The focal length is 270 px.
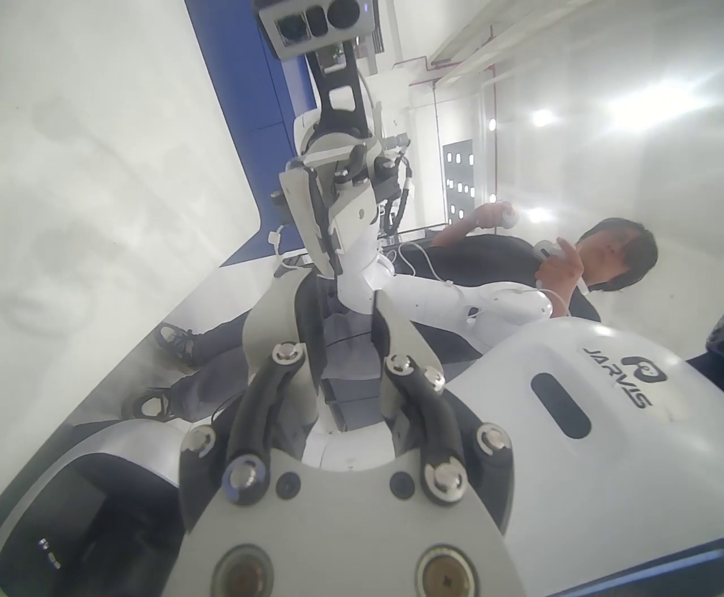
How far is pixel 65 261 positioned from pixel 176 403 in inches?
37.43

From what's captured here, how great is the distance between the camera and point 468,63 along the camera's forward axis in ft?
17.672

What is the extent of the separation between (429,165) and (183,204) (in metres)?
6.908

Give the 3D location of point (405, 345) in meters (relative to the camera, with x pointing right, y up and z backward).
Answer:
(0.020, -0.017, -0.099)

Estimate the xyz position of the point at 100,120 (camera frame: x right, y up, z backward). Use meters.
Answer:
(-0.276, 0.195, -0.273)

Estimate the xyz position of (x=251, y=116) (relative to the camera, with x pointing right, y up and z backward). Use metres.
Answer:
(-0.238, 0.433, -0.629)

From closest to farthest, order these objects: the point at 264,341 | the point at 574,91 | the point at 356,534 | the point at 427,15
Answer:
the point at 356,534 < the point at 264,341 < the point at 574,91 < the point at 427,15

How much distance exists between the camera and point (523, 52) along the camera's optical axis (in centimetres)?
470.3

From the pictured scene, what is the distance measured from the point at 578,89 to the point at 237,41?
18.744 ft

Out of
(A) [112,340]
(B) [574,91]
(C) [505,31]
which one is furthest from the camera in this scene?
(C) [505,31]

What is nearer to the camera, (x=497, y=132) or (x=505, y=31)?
(x=505, y=31)

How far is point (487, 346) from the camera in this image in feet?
1.615

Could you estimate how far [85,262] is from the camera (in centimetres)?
23.7

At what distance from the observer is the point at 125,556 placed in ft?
1.694

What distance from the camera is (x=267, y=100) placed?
2.015ft

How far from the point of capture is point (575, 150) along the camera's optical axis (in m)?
4.167

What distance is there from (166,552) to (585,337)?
915mm

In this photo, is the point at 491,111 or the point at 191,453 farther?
the point at 491,111

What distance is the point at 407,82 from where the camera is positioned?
18.989 ft

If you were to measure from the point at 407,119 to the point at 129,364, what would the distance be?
6.981 m

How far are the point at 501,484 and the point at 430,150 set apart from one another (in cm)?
726.6

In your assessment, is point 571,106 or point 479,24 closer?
point 571,106

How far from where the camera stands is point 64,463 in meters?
0.489
